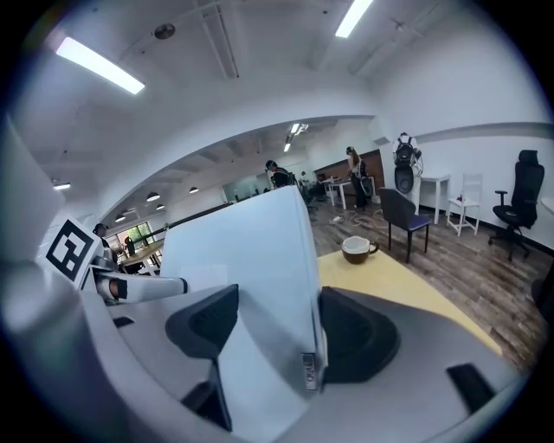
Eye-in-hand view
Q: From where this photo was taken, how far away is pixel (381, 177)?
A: approx. 306 centimeters
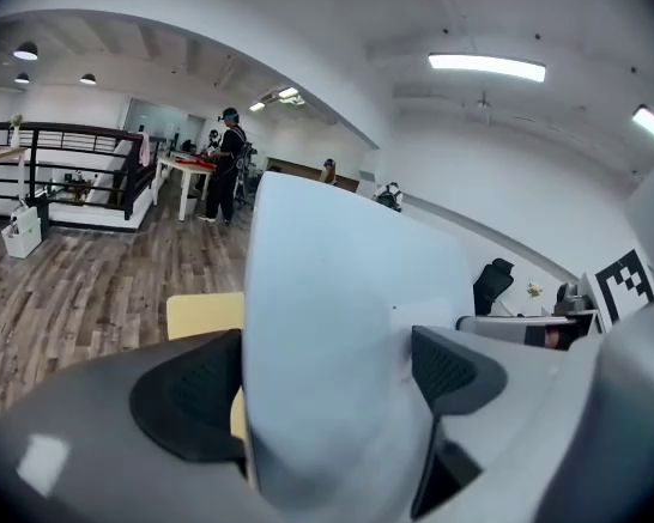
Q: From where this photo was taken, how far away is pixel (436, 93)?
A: approx. 205 centimeters
